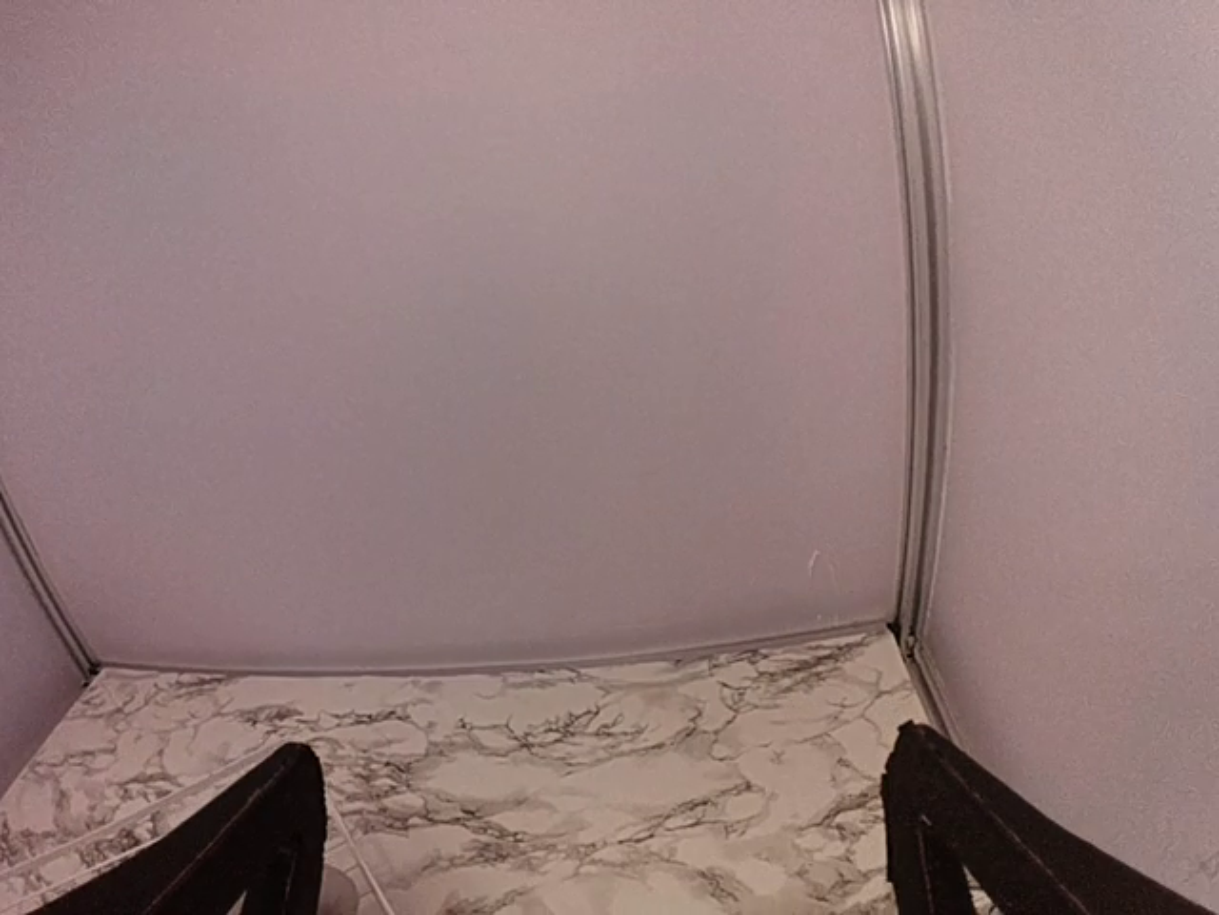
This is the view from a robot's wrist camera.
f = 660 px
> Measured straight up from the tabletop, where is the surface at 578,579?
9.9 cm
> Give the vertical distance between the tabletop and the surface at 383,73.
61.8 cm
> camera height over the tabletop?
49.2 cm
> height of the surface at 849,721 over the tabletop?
0.0 cm
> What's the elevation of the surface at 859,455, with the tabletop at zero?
20.0 cm
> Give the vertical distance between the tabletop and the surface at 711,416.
25.9 cm
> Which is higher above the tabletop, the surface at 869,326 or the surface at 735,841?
the surface at 869,326
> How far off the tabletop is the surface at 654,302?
37.1 cm
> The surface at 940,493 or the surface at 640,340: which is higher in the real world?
the surface at 640,340
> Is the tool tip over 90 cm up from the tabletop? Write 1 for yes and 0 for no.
0
